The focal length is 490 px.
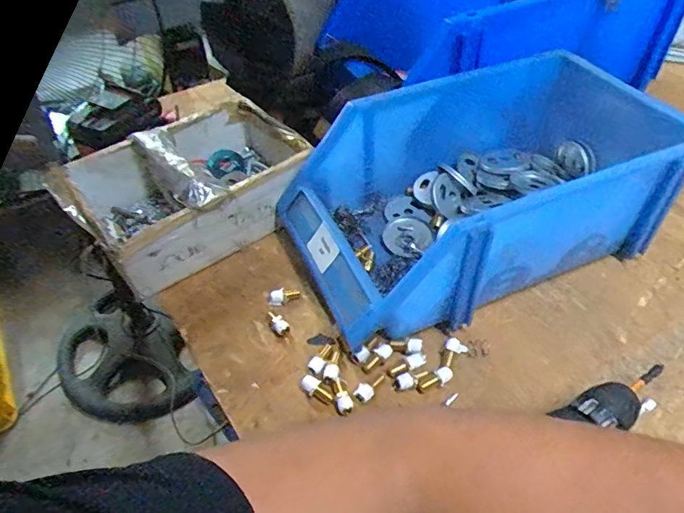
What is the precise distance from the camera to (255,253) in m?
0.515

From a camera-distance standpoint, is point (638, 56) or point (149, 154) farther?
point (638, 56)

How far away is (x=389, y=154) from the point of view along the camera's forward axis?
51.1 centimetres

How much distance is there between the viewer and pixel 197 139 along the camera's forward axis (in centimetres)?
55.5

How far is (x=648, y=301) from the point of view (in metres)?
0.452

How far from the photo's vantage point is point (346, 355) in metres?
0.420

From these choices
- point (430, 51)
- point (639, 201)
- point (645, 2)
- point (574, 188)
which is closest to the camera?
point (574, 188)

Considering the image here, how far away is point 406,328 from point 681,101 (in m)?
0.564

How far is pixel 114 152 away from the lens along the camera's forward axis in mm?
498

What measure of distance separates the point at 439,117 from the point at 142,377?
1.113 m

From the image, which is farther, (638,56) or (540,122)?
(638,56)

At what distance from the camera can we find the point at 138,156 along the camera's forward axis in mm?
525

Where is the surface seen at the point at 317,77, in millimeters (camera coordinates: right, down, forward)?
(-35, -255, 697)

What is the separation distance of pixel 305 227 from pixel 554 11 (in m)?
0.361

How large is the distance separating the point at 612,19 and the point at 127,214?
60.3 cm

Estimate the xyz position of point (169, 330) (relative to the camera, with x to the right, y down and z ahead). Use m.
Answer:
(-0.495, 0.212, 1.410)

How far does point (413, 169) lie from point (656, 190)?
226mm

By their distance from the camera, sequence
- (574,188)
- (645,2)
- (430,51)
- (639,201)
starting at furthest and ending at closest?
(645,2)
(430,51)
(639,201)
(574,188)

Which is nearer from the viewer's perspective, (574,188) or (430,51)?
(574,188)

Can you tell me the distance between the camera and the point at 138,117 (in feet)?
2.233

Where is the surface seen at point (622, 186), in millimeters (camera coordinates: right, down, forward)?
(227, -57, 396)

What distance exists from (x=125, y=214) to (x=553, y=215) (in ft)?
1.412

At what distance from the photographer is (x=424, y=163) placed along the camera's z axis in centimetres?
53.5
